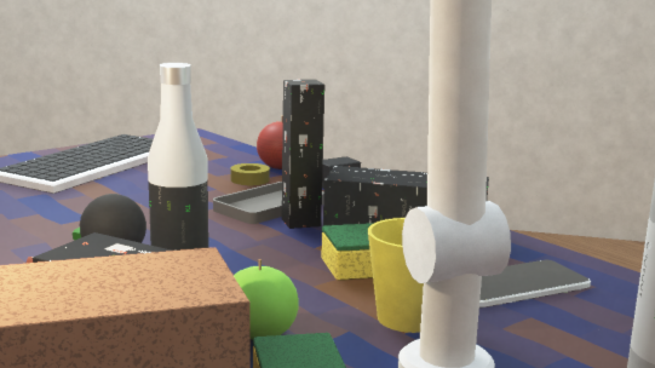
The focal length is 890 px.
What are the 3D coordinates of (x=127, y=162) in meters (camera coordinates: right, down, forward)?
(-0.309, -0.033, 1.368)

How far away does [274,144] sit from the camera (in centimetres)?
135.8

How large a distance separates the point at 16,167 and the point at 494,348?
808mm

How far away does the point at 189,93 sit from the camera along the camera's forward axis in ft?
2.87

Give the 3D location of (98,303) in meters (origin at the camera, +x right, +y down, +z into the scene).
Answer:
(-0.168, 0.088, 0.645)

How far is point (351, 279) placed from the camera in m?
0.96

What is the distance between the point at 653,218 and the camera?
2.266 feet

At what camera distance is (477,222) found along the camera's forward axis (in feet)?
2.19

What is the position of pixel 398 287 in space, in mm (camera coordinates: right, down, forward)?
(66, 96, 819)

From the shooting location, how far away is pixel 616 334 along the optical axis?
845 mm

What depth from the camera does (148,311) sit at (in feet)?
2.08

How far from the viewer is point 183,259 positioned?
28.99 inches

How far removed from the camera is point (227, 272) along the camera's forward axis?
71.0 centimetres
